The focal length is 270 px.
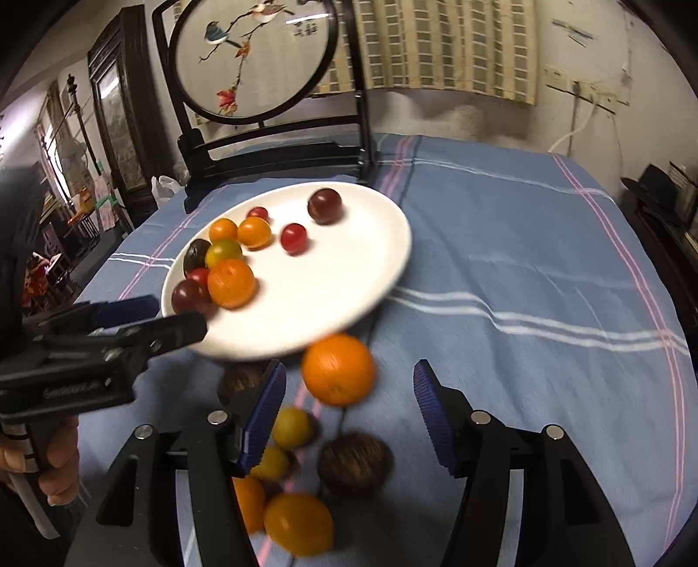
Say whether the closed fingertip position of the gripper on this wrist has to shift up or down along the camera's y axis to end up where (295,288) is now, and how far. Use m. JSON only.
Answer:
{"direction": "up", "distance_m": 0.044}

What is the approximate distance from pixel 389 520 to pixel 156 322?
0.541 ft

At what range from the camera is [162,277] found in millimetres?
295

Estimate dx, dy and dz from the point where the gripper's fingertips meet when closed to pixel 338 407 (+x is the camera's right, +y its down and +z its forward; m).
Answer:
(-0.009, 0.037, 0.040)

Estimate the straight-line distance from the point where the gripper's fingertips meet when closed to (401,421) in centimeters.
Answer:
6.0

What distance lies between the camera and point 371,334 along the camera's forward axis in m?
0.20

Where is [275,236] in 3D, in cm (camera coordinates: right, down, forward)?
(-8.9, -7.1, 30.4)

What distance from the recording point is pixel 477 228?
0.28 metres

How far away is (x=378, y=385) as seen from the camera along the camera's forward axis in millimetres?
176

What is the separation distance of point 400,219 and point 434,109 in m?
0.88

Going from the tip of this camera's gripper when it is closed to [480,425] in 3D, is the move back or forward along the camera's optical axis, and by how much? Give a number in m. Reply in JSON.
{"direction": "back", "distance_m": 0.060}

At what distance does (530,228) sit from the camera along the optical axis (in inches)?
10.50

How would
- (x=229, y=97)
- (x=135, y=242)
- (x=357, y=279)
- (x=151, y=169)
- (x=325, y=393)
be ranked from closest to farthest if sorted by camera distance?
1. (x=325, y=393)
2. (x=357, y=279)
3. (x=229, y=97)
4. (x=135, y=242)
5. (x=151, y=169)

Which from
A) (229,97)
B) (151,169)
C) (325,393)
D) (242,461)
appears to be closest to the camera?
(242,461)

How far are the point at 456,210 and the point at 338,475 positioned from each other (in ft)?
1.01

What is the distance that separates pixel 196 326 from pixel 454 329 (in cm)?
17.5

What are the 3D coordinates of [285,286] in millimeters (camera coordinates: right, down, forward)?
(-60, -9, 245)

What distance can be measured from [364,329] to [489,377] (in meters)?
0.10

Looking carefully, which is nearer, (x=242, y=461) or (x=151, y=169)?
(x=242, y=461)

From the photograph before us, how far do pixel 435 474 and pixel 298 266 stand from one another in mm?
217

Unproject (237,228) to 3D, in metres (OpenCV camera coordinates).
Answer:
(-0.133, -0.080, 0.290)

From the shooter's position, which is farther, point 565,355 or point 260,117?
point 260,117

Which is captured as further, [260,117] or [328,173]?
[328,173]

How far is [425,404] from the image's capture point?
0.10 m

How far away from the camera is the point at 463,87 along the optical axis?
632 millimetres

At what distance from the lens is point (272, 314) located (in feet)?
0.73

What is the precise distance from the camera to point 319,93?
73.0 centimetres
